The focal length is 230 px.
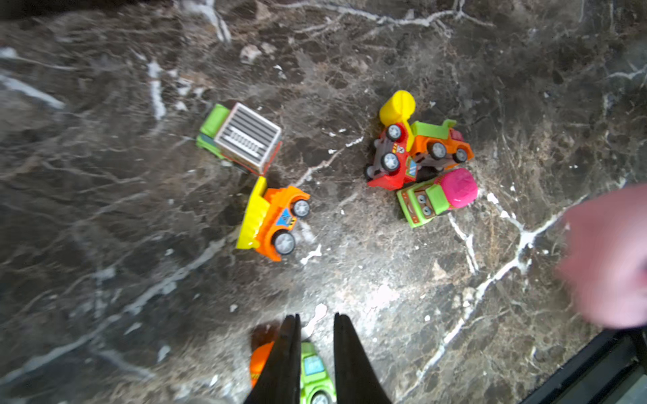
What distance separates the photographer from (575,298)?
224 millimetres

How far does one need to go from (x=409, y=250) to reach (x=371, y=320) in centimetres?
5.9

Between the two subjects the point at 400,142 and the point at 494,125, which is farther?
the point at 494,125

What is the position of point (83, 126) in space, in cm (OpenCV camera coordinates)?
(-14.8, -4.1, 14.3)

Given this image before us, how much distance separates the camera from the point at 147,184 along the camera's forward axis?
0.148m

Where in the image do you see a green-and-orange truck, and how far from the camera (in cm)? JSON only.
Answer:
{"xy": [313, 367], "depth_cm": 13.6}

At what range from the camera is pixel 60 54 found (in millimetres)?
144

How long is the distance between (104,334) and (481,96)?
346 mm

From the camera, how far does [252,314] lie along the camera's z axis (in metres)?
0.154

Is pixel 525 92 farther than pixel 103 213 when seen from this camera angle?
Yes

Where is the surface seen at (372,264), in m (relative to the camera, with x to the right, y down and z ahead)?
(0.043, 0.050, 0.178)

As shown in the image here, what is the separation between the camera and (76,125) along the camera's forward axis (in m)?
0.142

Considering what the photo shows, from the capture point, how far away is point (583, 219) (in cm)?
23.9

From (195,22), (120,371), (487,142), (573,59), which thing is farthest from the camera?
(573,59)

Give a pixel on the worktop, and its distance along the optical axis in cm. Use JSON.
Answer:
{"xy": [385, 298], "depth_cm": 17.8}

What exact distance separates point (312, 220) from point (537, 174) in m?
0.240

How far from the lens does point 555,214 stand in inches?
9.06

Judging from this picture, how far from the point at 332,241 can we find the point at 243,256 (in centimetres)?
6.5

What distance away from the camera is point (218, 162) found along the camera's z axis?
0.160 meters
